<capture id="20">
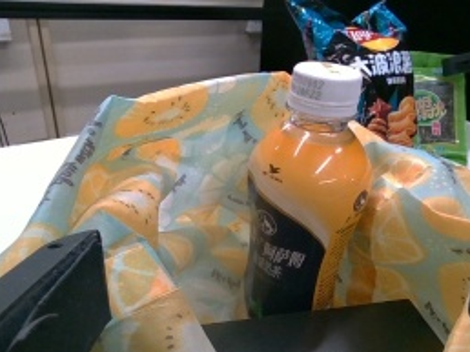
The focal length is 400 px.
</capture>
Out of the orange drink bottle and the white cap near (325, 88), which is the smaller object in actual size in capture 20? The white cap.
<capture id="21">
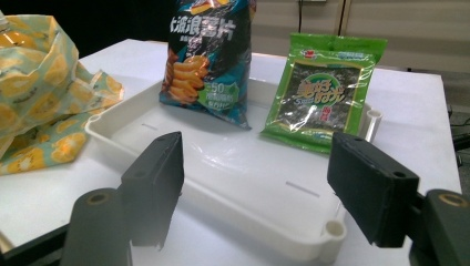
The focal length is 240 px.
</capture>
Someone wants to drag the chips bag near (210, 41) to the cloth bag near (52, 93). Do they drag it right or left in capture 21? Left.
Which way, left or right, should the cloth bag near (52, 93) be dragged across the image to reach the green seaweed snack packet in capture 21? Right.
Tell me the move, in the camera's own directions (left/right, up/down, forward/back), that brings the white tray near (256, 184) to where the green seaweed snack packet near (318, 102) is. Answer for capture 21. Right by 8.1 cm, up by 9.2 cm, forward by 4.4 cm.
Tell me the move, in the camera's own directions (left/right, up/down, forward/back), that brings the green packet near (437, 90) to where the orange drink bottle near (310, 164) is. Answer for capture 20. Left by 22.8 cm, down by 15.1 cm, back by 35.9 cm.
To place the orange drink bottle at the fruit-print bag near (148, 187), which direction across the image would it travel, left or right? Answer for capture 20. Left.
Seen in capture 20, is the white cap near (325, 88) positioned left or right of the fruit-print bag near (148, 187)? Right.
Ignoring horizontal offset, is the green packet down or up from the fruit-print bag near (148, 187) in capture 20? Up.
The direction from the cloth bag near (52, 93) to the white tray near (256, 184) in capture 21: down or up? Down.
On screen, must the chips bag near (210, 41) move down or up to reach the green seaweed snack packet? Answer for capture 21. Down.
